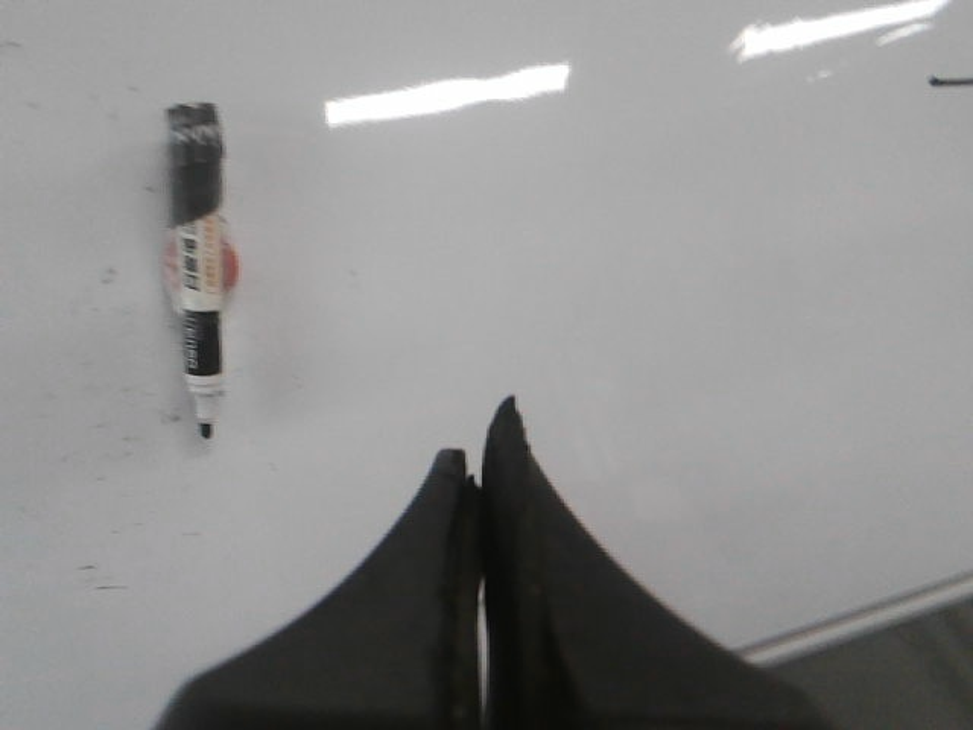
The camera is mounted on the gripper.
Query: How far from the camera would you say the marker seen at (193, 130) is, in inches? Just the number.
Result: 11.3
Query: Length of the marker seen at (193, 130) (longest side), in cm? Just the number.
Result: 13.9
